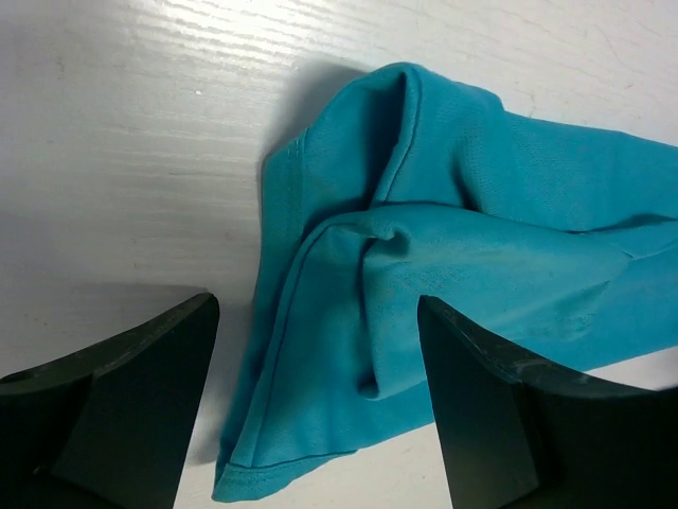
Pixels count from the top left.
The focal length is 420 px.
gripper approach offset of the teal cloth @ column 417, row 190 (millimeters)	33
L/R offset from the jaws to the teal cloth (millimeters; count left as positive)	-36
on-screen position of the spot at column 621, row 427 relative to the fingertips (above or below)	below
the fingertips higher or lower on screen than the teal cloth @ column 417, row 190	lower
